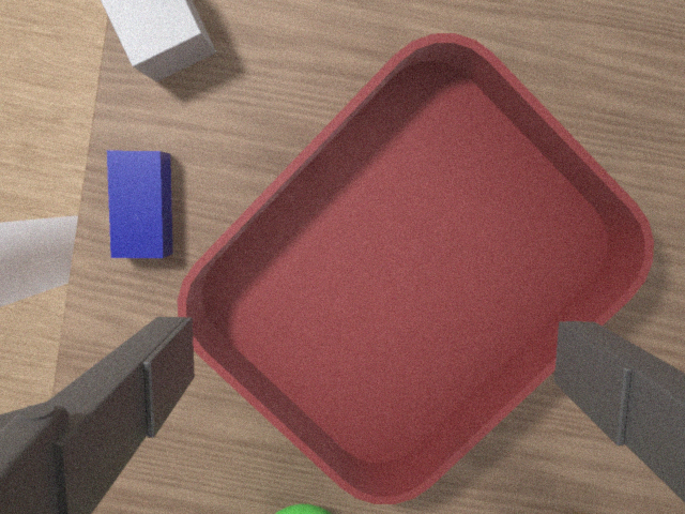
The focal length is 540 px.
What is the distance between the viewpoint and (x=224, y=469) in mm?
394

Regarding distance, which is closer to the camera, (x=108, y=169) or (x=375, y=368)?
(x=108, y=169)

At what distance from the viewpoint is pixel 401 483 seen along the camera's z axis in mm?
361

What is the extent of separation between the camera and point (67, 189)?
109.0 centimetres

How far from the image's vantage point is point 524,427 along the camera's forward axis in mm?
396

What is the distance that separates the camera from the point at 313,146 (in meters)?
0.322

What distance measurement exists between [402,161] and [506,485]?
247 millimetres

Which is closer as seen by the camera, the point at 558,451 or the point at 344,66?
the point at 344,66

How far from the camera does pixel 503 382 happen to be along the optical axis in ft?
1.204

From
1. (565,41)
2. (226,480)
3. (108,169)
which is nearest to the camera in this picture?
(108,169)

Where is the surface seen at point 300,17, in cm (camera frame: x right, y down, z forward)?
(-2.8, -15.8, 35.8)

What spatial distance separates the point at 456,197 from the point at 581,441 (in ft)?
0.655

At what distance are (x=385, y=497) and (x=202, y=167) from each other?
24.8 centimetres

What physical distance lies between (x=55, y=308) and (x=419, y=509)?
97.7 centimetres

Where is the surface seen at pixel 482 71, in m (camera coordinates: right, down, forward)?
(0.086, -0.114, 0.338)

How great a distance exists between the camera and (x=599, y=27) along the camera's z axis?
1.197ft

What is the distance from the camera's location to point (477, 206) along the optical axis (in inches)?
14.70
